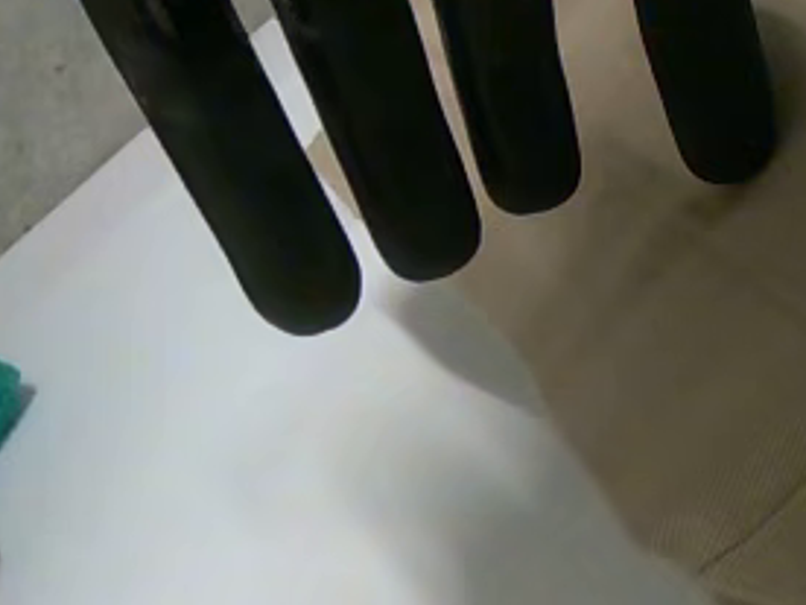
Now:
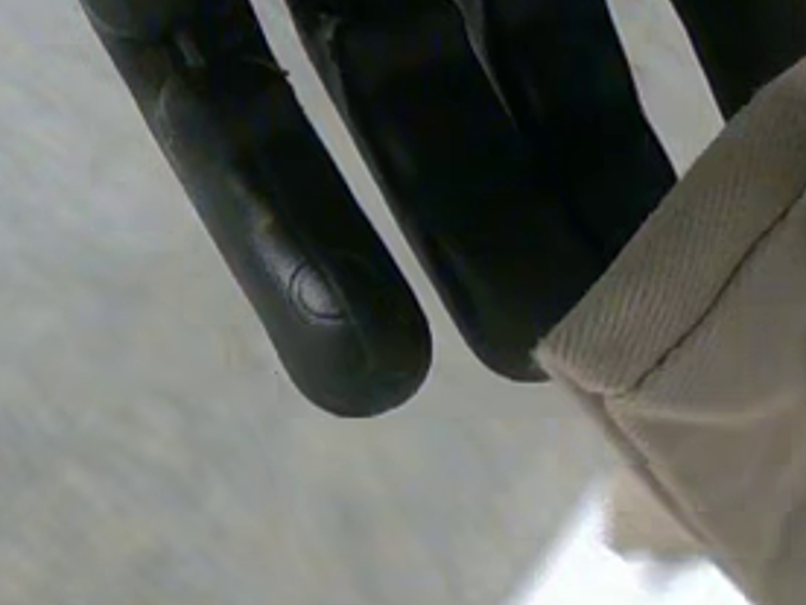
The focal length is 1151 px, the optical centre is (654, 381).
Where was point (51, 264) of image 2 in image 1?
out of view
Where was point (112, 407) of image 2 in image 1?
out of view
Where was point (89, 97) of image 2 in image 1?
out of view
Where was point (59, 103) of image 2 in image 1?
out of view
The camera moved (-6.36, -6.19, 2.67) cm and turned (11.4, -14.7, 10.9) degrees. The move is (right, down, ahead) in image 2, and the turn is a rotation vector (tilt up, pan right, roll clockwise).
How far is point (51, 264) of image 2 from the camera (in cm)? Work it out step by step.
Same point in image 1: out of view, so can't triangulate
Depth ≈ 58.2 cm
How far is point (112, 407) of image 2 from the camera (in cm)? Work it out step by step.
Same point in image 1: out of view, so can't triangulate
Depth ≈ 59.3 cm
